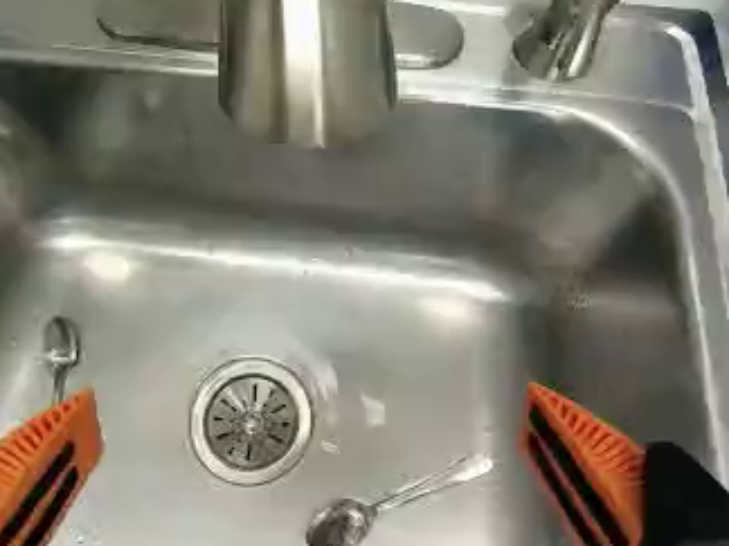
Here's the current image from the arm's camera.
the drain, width From the image, the width of the drain is estimated at 11.4 centimetres.
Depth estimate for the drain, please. The drain lies at roughly 49.8 centimetres from the camera.
